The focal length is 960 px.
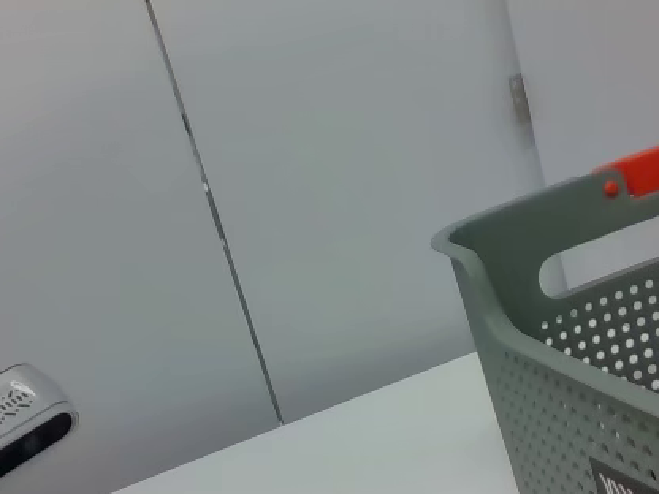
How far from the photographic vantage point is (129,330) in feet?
2.887

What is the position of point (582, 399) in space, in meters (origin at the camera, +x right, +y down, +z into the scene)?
(0.104, 0.063, 0.400)

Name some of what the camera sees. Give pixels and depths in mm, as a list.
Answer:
- storage bin (653, 433): 357 mm

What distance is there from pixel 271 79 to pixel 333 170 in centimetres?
9.9

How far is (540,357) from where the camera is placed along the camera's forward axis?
0.417m

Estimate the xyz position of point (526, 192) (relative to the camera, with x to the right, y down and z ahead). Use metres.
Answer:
(0.185, -0.051, 0.919)

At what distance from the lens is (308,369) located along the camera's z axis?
918 millimetres

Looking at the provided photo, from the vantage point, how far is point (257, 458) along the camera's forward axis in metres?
0.782

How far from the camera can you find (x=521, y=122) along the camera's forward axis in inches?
35.45

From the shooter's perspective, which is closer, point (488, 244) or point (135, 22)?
point (488, 244)

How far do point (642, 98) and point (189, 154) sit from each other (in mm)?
379

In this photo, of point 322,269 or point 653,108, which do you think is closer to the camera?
point 653,108

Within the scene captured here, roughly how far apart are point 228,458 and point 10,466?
37.2cm

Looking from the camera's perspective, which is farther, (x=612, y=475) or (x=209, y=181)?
(x=209, y=181)

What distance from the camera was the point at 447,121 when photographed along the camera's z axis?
0.894 meters

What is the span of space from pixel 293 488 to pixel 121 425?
25.1 centimetres

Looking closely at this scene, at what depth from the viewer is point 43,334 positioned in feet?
2.843

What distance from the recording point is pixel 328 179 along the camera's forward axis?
887 millimetres
